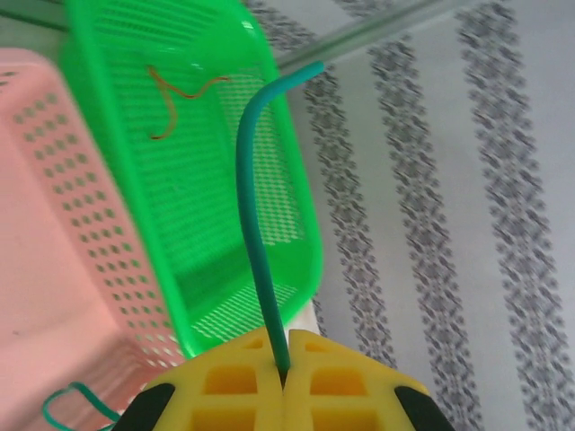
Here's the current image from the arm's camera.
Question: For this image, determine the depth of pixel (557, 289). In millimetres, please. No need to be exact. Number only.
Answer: 520

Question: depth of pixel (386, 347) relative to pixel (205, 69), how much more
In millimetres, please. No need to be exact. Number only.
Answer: 211

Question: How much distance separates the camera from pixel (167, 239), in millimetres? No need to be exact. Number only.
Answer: 394

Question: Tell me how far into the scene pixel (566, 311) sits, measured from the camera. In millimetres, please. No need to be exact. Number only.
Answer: 519

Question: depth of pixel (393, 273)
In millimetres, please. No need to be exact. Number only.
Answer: 645

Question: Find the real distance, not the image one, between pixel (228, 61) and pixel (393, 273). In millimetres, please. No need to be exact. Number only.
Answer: 450

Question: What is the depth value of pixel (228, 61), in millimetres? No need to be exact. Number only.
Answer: 462

